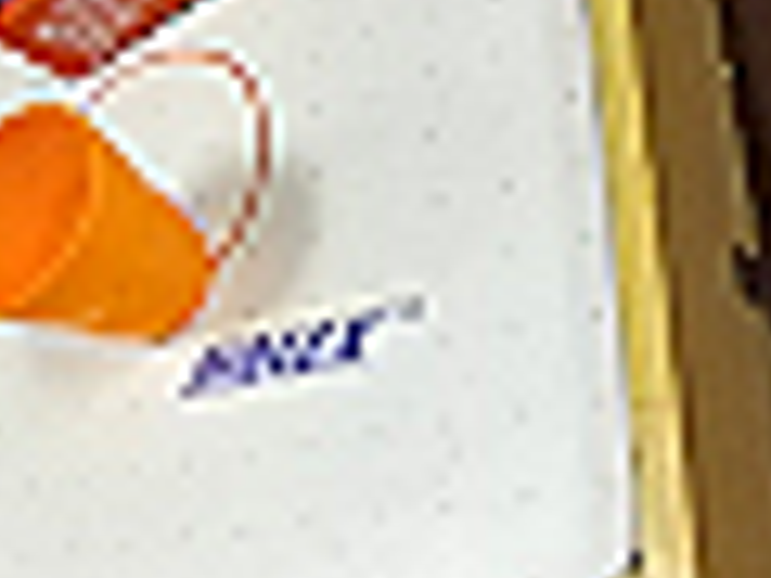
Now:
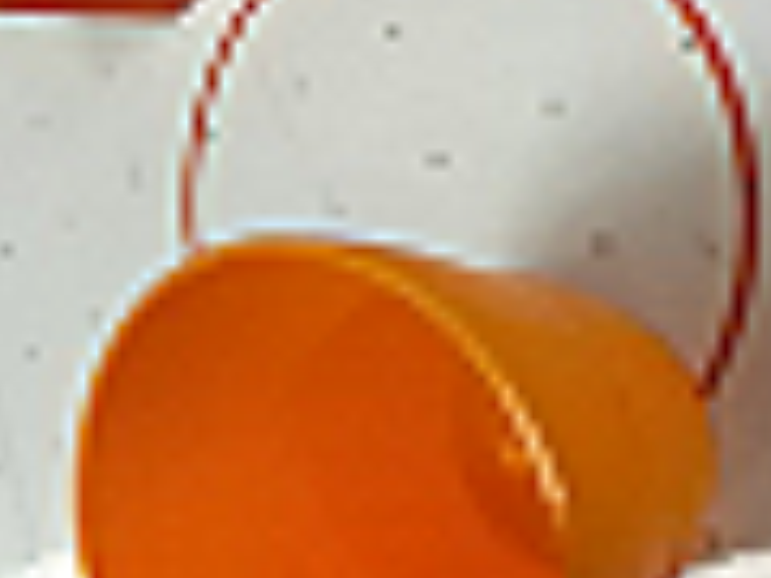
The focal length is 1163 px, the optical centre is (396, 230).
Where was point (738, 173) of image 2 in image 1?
[255, 179]
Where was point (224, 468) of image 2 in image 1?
[6, 221]
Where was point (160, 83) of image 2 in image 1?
hidden
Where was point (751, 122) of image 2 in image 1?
[265, 160]
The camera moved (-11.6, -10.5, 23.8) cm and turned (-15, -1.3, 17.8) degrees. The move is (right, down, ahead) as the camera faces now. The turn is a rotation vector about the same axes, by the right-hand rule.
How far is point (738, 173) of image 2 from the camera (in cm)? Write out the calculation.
In image 1: (255, 179)
Lens distortion: small
With the camera's turn undone = (255, 179) rotated by (15, 1.3, -17.8) degrees = (219, -87)
Parallax in x = 219 - 738 = -519 px
Pixels from centre = 219 - 396 = -177 px
Depth = (focal length * move right - pixels from centre * move ahead) / parallax = (1163 * (-11.6) - (-177) * 23.8) / (-519) = (-13490.8 - (-4212.6)) / (-519) = -9278.2 / (-519) = 17.9 cm
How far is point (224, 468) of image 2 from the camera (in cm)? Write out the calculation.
In image 1: (6, 221)
Lens distortion: small
With the camera's turn undone = (6, 221) rotated by (15, 1.3, -17.8) degrees = (-5, 35)
Parallax in y = 35 - 468 = -433 px
Pixels from centre = 35 - 230 = -195 px
Depth = (focal length * move down - pixels from centre * move ahead) / parallax = (1163 * (-10.5) - (-195) * 23.8) / (-433) = (-12211.5 - (-4641)) / (-433) = -7570.5 / (-433) = 17.5 cm
